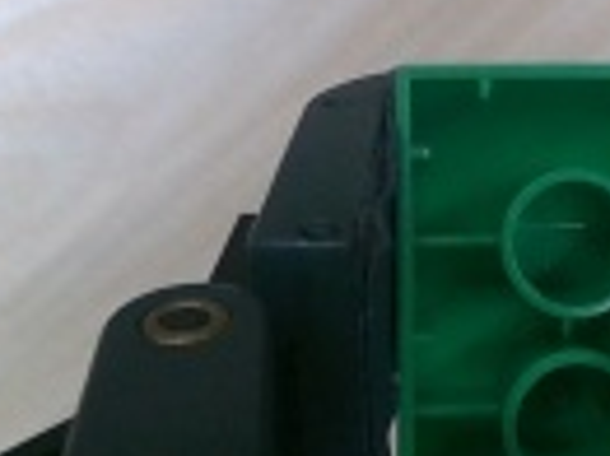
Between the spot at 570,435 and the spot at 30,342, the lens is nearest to the spot at 570,435.
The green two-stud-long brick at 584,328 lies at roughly 9.3 centimeters from the camera.
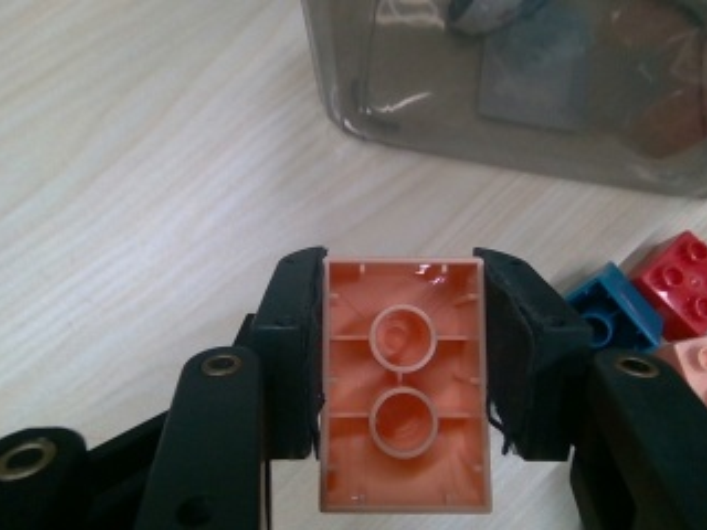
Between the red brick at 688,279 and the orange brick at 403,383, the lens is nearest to the orange brick.
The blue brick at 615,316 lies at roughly 18.1 centimeters from the camera.
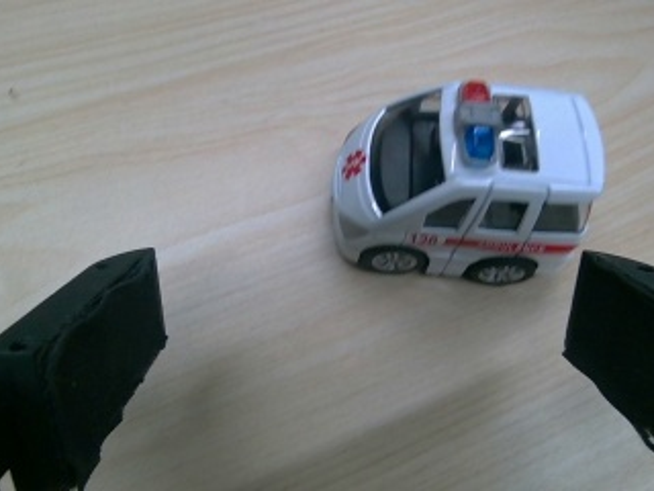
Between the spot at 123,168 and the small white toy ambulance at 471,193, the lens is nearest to the small white toy ambulance at 471,193.
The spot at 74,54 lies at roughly 15.2 centimeters from the camera.
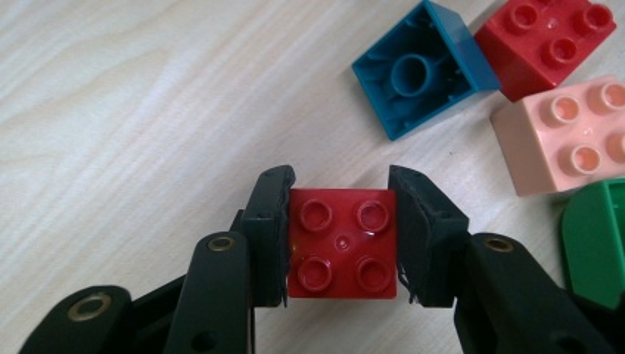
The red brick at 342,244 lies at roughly 8.6 centimeters from the camera.
